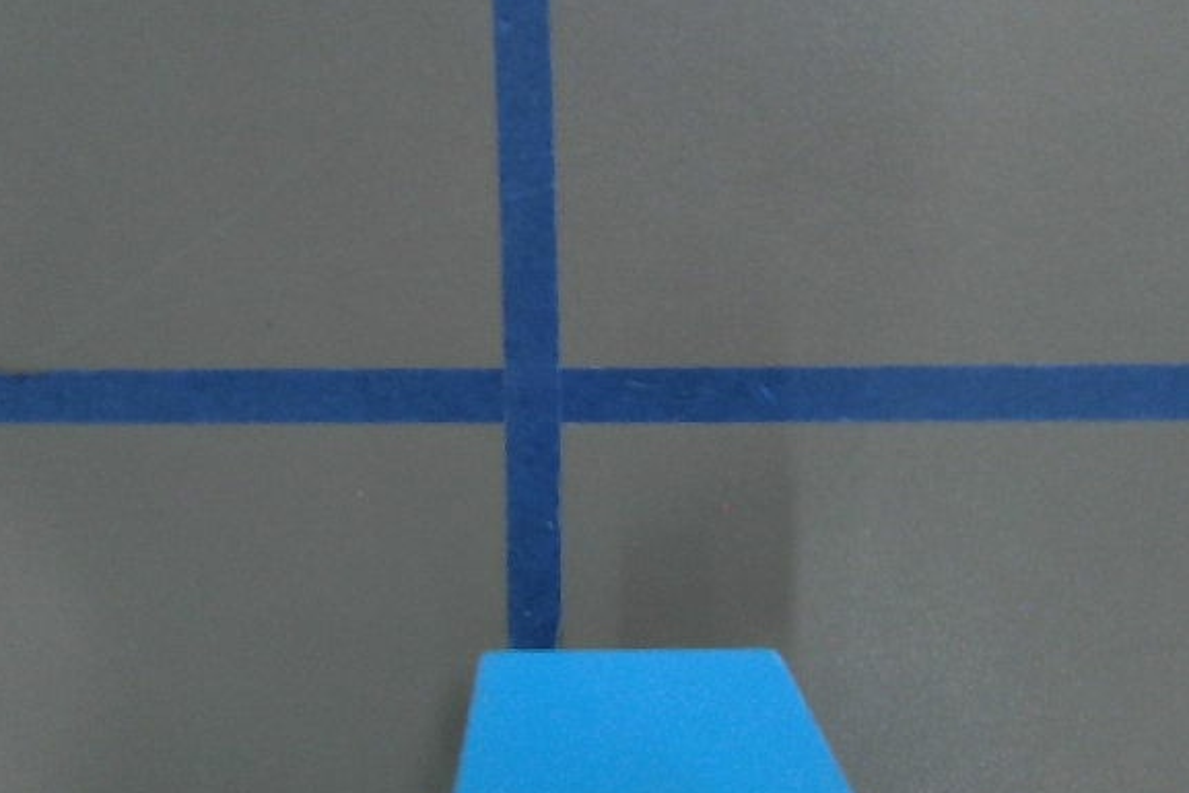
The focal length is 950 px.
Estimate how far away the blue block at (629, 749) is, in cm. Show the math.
Physical size ≈ 4.6 cm
Edge pixels: (464, 749), (827, 749)
Size in the image = 827 - 464 = 363 px
Depth = focal length · physical size / size in the image = 950 · 4.6 / 363 = 12.0 cm
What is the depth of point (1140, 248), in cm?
16.6
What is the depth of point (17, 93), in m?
0.173
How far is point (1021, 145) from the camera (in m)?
0.166
